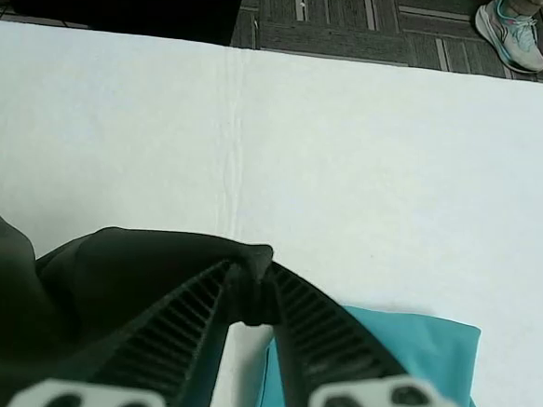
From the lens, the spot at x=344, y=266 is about 30.9cm away.
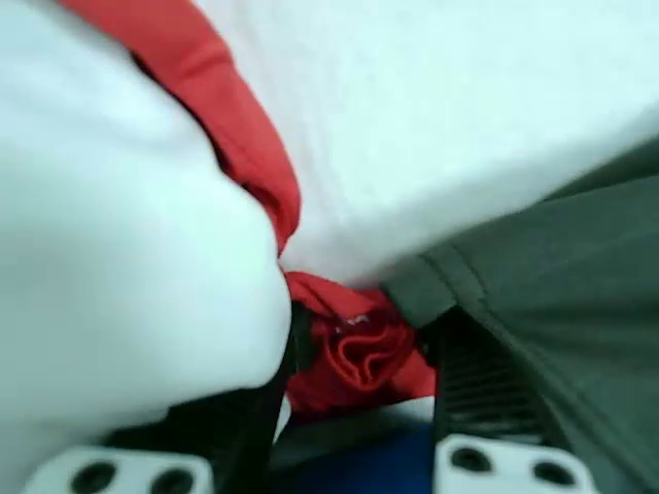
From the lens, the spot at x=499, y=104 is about 12.0cm away.
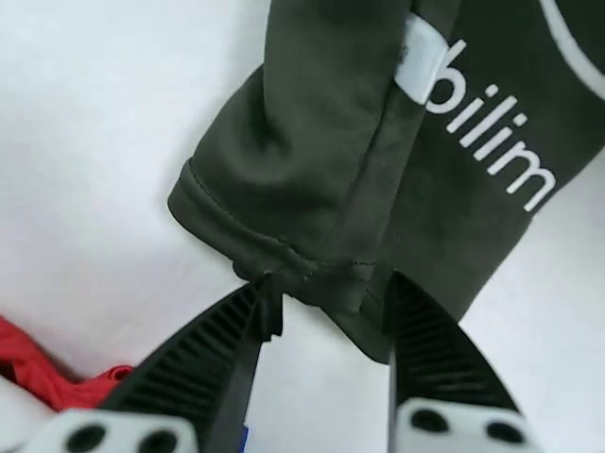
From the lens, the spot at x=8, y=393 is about 16.5cm away.
